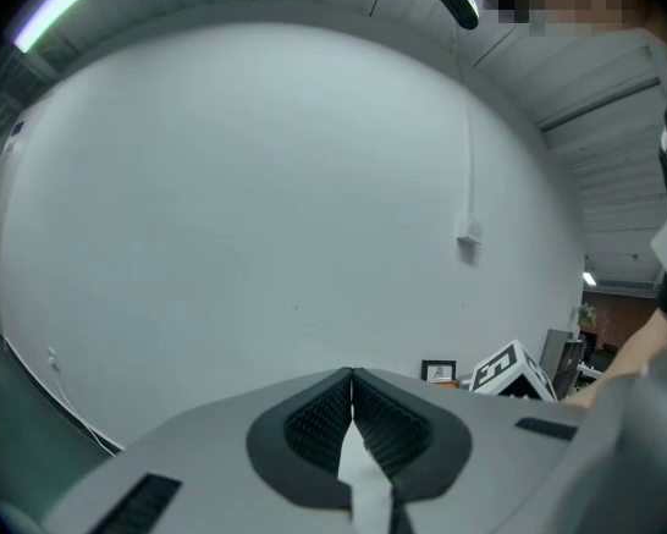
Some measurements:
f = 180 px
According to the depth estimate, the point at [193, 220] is 43.9 cm from the camera.
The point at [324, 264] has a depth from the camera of 49.3 cm.
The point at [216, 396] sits 42.8 cm from the camera.
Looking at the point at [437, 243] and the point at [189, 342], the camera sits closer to the point at [189, 342].
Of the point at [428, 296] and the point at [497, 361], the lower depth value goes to the point at [497, 361].
